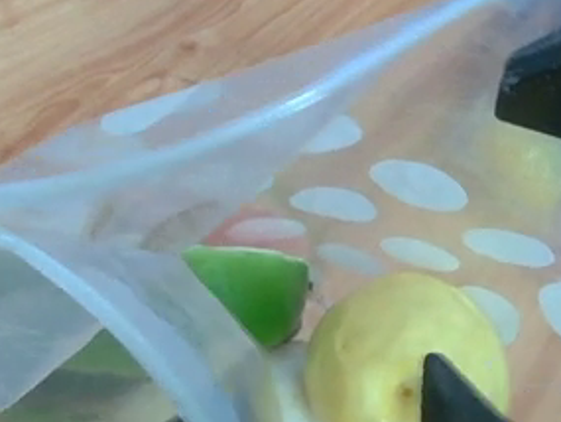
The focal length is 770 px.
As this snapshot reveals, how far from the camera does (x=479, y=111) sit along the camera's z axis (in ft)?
0.599

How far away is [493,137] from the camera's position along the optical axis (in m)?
0.192

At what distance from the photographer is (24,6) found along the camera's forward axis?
0.436 meters

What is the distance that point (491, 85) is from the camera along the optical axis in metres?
0.170

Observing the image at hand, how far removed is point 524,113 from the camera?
155 mm

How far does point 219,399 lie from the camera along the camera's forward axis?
11.6cm

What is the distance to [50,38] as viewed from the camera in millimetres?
435
